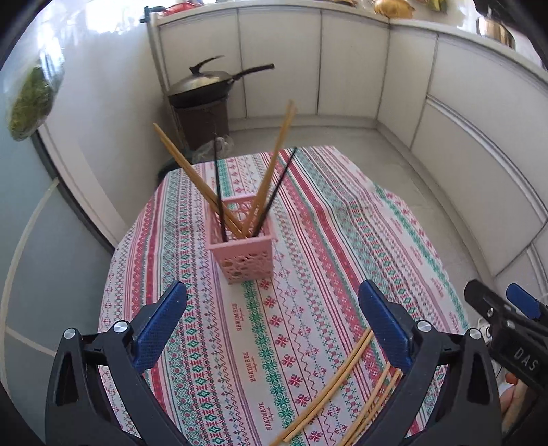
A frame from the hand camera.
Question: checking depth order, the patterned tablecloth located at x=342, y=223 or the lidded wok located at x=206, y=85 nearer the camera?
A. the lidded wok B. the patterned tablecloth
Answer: B. the patterned tablecloth

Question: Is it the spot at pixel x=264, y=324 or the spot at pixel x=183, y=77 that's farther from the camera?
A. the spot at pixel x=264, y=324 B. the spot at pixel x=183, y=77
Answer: B. the spot at pixel x=183, y=77

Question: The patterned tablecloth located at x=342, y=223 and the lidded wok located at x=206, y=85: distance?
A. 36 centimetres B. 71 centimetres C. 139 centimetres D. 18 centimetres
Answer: B. 71 centimetres

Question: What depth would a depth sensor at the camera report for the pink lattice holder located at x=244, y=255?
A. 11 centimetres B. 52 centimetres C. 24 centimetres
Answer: C. 24 centimetres

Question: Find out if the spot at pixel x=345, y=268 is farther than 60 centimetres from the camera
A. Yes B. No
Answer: B. No

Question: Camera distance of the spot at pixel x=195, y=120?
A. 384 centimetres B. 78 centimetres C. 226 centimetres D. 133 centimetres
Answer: B. 78 centimetres

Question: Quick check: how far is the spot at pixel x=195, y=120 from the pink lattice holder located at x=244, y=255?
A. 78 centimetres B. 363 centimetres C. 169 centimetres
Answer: A. 78 centimetres

